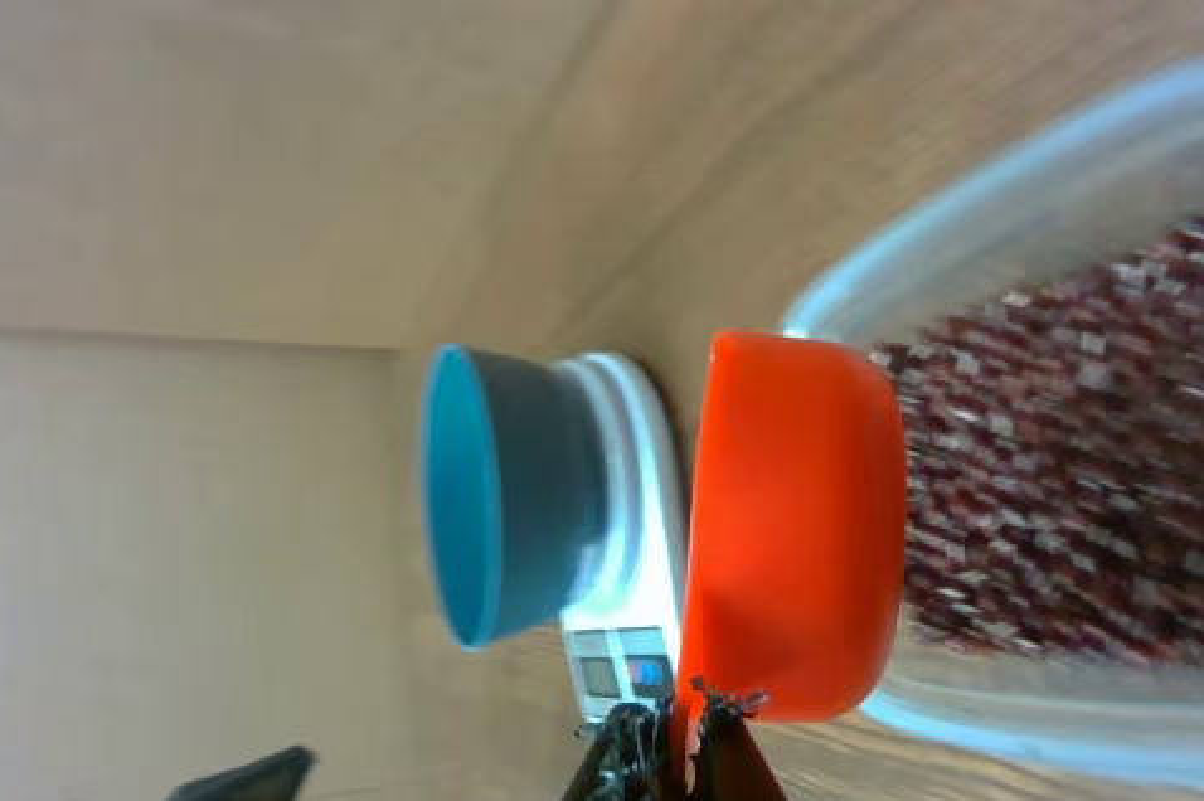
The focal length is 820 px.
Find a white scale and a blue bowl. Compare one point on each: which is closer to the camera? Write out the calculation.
White scale: at (620, 615), depth ~ 45.5 cm
Blue bowl: at (515, 479), depth ~ 37.9 cm
Compare the depths: 37.9 < 45.5
Closer: blue bowl
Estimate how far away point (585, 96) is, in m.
0.531
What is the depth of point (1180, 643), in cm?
16.4
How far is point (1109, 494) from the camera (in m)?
0.176
